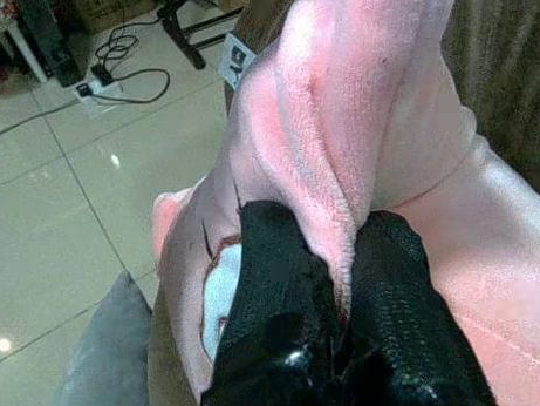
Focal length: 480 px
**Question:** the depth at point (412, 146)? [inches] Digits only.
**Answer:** 3.5

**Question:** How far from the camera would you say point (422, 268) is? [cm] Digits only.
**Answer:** 7.0

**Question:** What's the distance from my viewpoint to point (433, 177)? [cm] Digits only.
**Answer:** 10.8

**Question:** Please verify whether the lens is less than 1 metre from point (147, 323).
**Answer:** yep

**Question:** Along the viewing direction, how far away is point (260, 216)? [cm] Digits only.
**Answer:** 8.2

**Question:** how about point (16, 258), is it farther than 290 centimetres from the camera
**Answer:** nope

